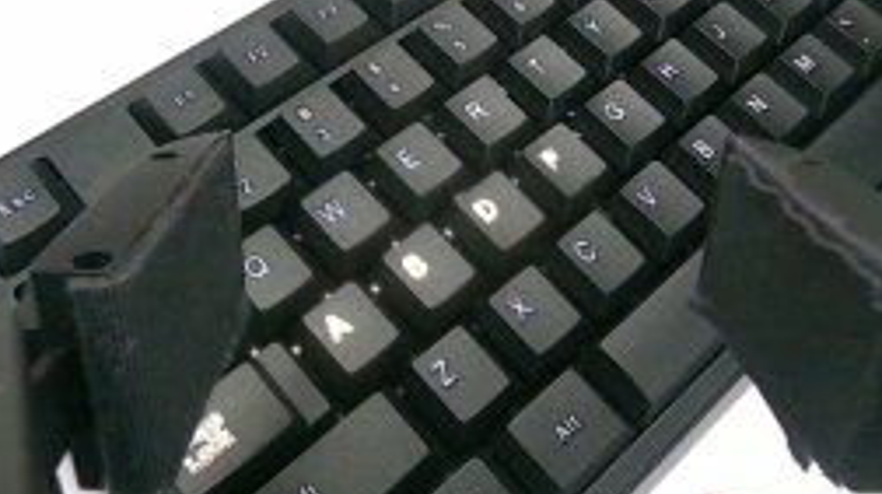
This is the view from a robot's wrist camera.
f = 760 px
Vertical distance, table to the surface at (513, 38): 1.9 centimeters
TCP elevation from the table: 5.5 centimeters
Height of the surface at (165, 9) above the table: 0.0 centimeters
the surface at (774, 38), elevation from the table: 1.7 centimeters
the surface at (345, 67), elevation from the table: 1.8 centimeters
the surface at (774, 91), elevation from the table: 2.0 centimeters
